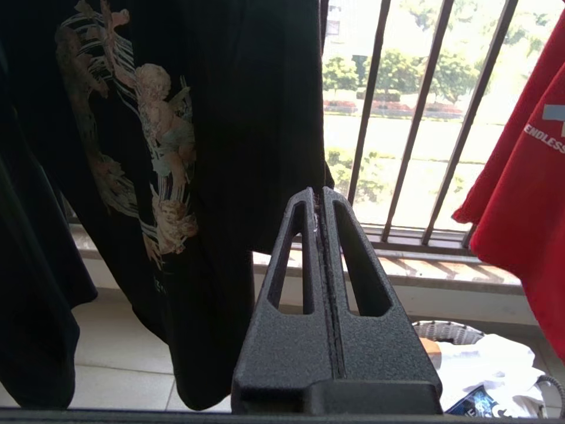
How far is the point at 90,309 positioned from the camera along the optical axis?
1382 millimetres

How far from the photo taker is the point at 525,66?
0.91 metres

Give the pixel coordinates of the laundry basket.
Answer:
[451, 331]

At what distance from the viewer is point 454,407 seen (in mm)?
775

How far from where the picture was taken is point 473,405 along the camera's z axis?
0.79 m
